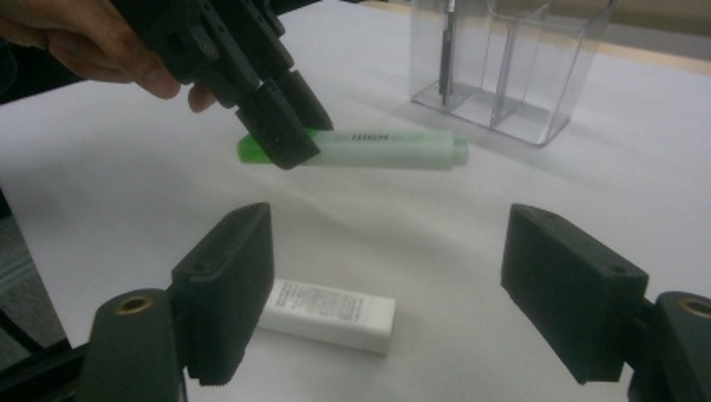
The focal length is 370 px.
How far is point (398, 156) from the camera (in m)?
0.181
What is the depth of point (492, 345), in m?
0.165
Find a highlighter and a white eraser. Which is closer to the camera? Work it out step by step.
Highlighter: at (386, 149), depth ≈ 18.2 cm
White eraser: at (341, 317), depth ≈ 15.7 cm
Compare the depths: 15.7 < 18.2
Closer to the camera: white eraser
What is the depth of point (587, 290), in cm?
6.9
